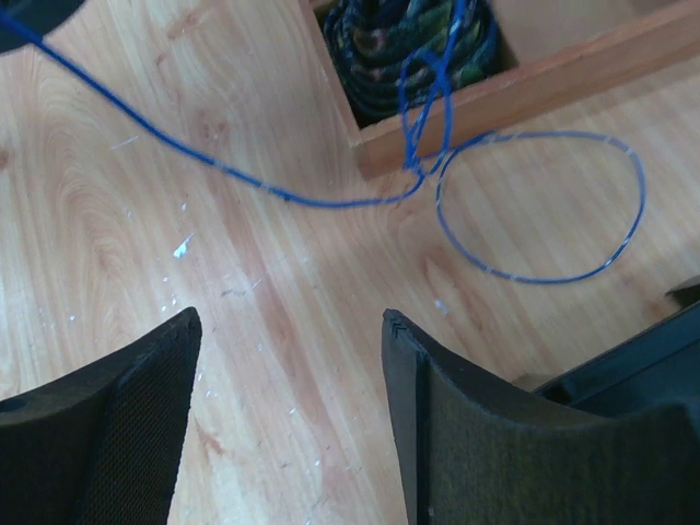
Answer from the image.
The spot at pixel (283, 243) has a depth from the camera of 11.0 in.
The spot at pixel (576, 371) has a depth from the camera of 6.6 in.
The spot at pixel (378, 148) has a depth from the camera of 9.6 in.
The spot at pixel (434, 112) has a depth from the camera of 9.1 in.
